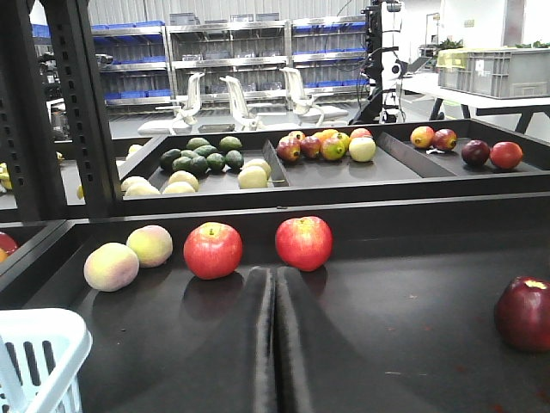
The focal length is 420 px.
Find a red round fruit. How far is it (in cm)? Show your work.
Position in the image: (212, 247)
Opposite edges: (183, 250), (242, 250)
Size in pixels = 242 - 183 = 59 px
Actual size ≈ 9.7 cm
Depth = focal length × actual size / size in pixels = 420 × 9.7 / 59 = 69.1 cm
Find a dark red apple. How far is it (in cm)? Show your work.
Position in the image: (476, 151)
Opposite edges: (476, 139), (476, 165)
Size in pixels = 165 - 139 = 26 px
Actual size ≈ 7.4 cm
Depth = focal length × actual size / size in pixels = 420 × 7.4 / 26 = 119.5 cm
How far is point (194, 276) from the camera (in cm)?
73.3
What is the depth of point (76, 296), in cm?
69.0
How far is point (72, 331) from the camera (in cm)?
36.1
